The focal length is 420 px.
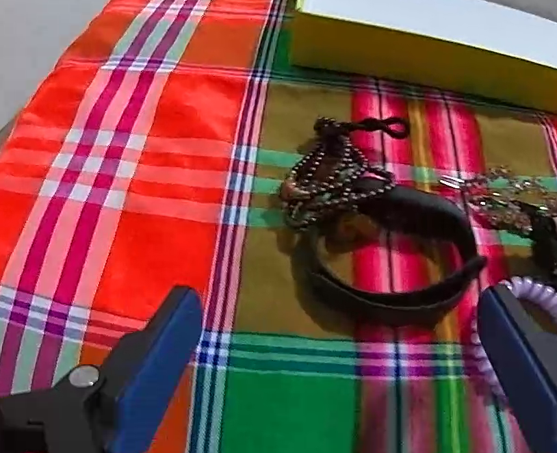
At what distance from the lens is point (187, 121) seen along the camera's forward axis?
0.189 m

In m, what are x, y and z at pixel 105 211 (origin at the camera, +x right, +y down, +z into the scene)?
(-0.071, -0.004, 0.162)

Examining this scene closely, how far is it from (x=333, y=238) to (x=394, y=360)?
53 mm

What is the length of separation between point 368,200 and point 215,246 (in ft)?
0.198

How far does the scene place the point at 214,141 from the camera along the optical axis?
184mm

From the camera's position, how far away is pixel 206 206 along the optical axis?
0.549 ft

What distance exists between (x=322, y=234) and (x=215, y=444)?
0.086 meters

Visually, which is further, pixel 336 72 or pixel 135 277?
pixel 336 72

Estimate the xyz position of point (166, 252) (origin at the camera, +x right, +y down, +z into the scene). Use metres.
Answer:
(-0.042, 0.010, 0.156)

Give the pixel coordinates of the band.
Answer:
(399, 254)

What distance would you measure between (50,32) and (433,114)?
2.833 ft

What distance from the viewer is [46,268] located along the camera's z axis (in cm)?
14.6

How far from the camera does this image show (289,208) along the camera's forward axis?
0.165 metres

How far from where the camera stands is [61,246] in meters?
0.152

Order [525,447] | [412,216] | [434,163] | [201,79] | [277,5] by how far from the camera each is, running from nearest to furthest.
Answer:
[525,447]
[412,216]
[434,163]
[201,79]
[277,5]

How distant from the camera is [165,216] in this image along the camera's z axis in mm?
163

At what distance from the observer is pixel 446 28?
247 millimetres

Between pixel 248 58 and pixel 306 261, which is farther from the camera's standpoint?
pixel 248 58
